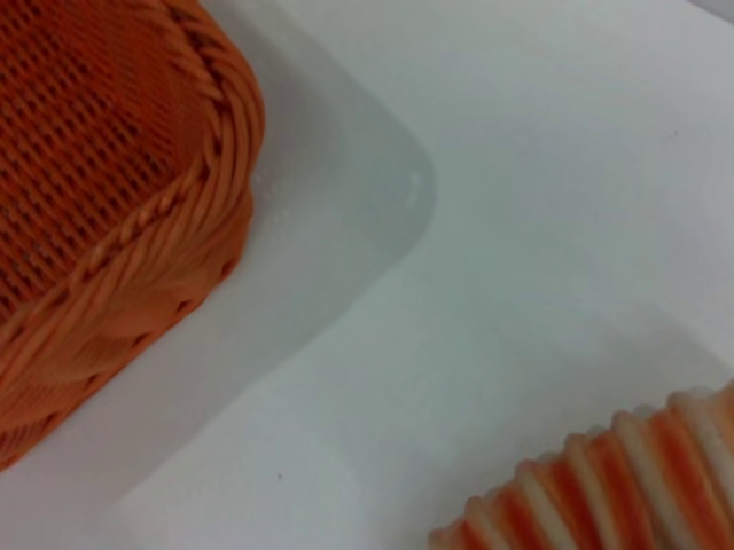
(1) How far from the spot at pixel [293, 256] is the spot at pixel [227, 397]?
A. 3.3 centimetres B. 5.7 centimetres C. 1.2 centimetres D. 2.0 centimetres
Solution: B
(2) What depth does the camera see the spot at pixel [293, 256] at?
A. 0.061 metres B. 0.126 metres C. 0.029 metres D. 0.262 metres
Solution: D
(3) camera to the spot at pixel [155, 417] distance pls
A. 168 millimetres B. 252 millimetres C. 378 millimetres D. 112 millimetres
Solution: B
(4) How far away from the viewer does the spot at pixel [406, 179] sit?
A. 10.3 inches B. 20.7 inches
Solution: A
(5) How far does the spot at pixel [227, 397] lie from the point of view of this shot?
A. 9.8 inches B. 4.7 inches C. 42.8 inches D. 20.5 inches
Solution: A
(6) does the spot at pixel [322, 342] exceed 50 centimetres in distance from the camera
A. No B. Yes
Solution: A
